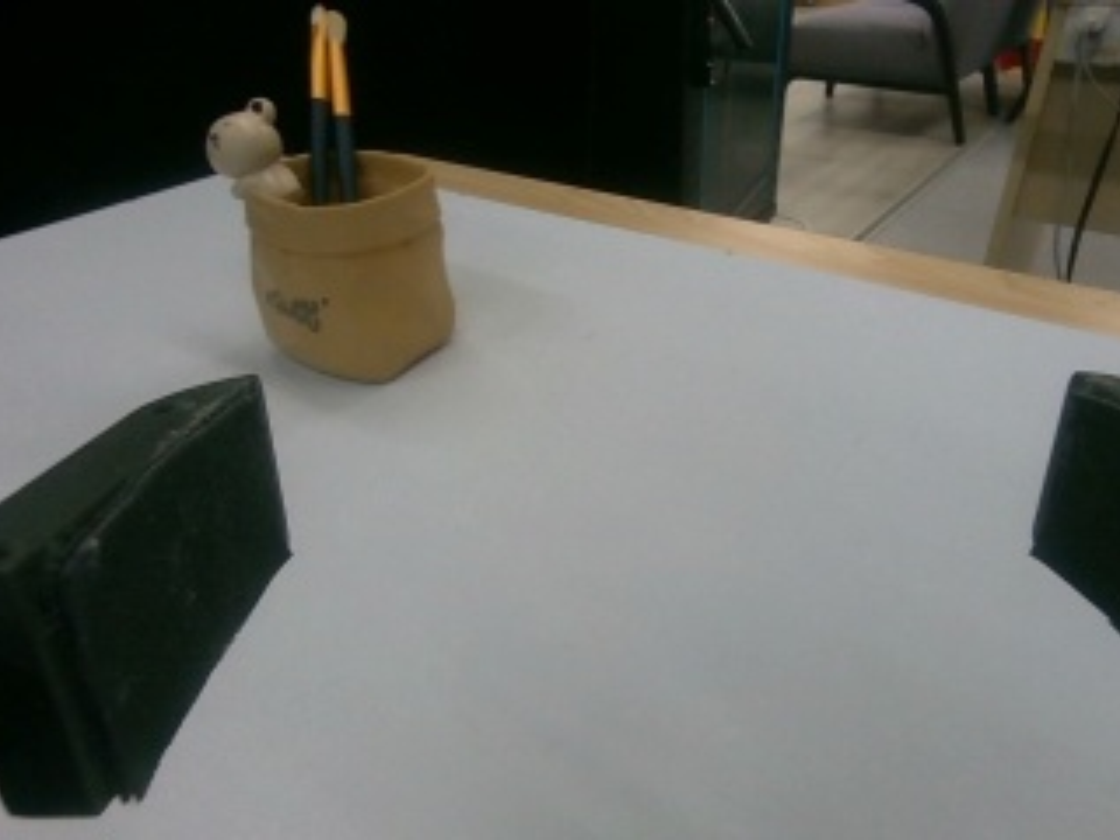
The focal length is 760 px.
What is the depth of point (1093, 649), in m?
0.197
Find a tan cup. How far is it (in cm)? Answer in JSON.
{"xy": [355, 306], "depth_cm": 29.8}
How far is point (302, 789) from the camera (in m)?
0.175
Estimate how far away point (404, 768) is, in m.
0.178
